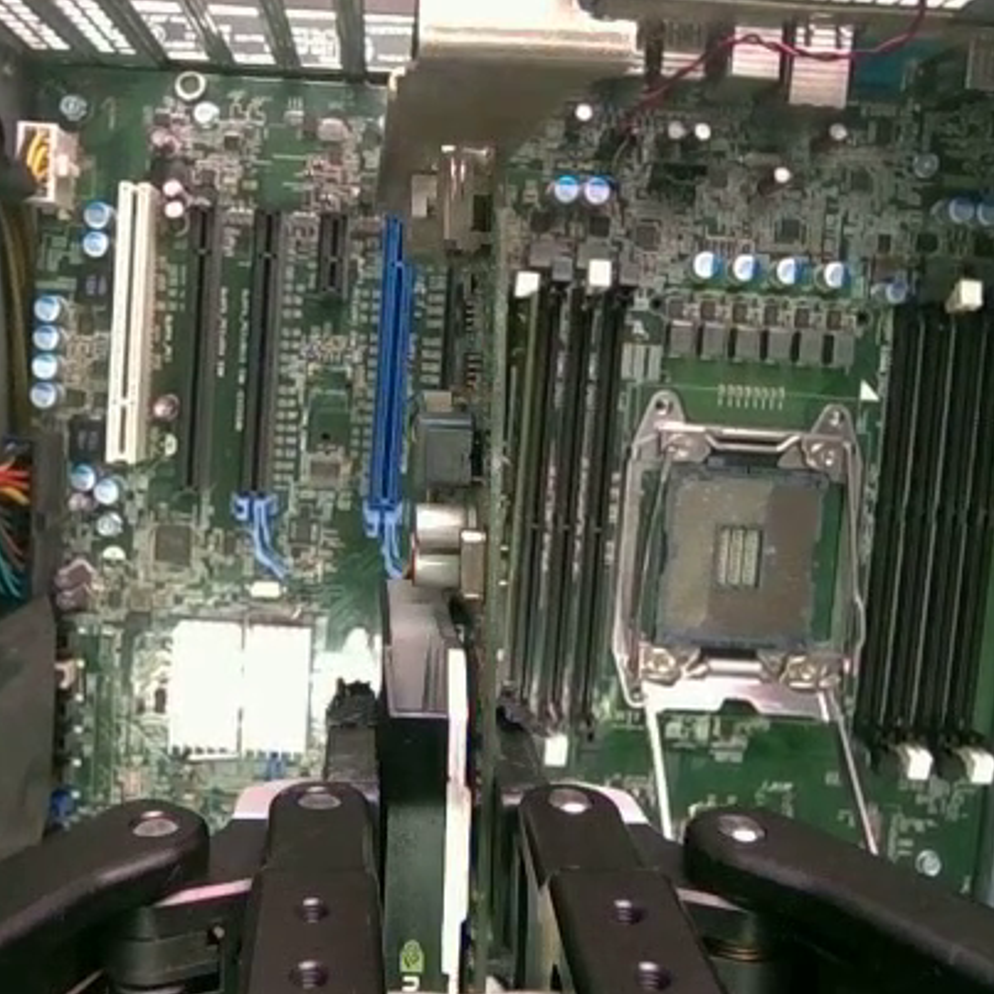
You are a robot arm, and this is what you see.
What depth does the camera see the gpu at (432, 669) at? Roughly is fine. 14cm
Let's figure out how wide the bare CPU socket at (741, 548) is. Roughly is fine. 6cm
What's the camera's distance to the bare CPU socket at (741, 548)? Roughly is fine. 31cm
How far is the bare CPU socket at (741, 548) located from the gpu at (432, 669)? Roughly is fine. 21cm
